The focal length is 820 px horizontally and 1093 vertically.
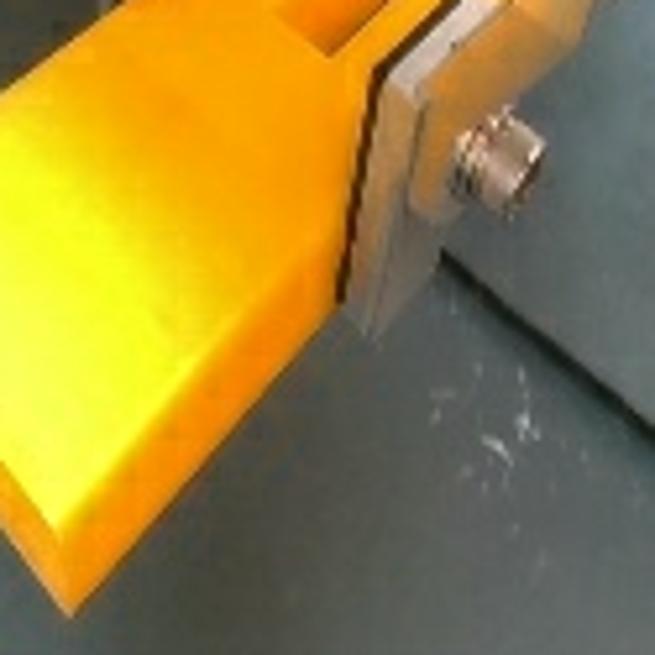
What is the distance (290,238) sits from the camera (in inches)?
5.01

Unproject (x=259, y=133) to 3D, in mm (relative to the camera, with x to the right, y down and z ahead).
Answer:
(-12, -24, 137)

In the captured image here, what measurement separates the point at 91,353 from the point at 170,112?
0.128ft

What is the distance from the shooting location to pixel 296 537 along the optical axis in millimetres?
304

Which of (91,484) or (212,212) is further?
(212,212)

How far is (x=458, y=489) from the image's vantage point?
1.061 feet

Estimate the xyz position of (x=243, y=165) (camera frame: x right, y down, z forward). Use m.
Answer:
(-0.014, -0.020, 0.133)

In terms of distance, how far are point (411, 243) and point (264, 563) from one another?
0.610 ft

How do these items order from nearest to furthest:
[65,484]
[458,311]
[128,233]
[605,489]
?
[65,484] < [128,233] < [605,489] < [458,311]

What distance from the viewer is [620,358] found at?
1.116 feet

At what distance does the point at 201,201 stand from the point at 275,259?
1.4cm

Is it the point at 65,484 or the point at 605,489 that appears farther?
the point at 605,489

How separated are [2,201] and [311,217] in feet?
0.158

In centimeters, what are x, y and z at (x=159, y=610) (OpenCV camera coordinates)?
(-5.9, 7.5, 28.4)

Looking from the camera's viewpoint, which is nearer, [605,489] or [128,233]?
[128,233]

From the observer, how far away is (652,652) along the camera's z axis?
306mm

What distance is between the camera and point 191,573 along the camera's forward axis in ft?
0.956

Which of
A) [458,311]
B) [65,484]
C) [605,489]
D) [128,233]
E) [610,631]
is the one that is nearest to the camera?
[65,484]

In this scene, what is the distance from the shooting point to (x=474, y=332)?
14.08 inches

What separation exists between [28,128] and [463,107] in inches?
2.67

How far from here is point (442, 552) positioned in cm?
31.1

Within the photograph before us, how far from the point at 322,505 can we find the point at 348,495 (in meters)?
0.011

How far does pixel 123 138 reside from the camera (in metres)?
0.130
